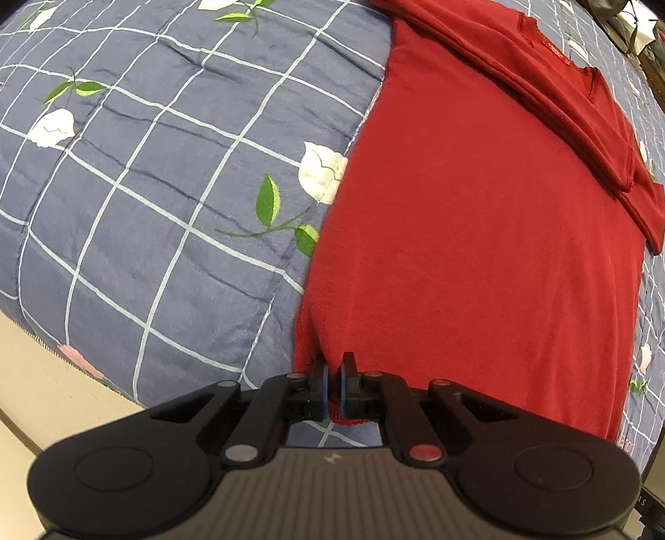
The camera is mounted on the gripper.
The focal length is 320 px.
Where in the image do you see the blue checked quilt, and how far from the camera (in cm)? 141,184, 18 cm
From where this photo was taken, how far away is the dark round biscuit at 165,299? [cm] Dark round biscuit not found
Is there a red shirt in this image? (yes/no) Yes
